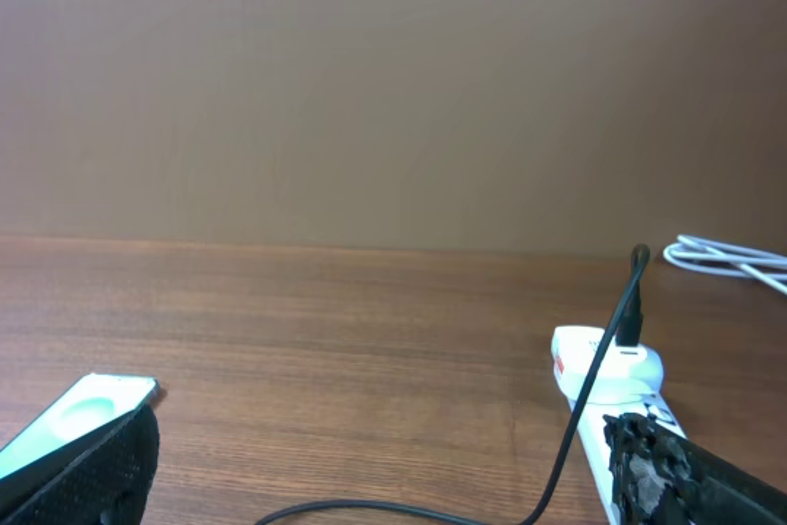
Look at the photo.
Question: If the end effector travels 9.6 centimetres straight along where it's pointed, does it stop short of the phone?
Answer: yes

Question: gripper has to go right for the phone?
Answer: no

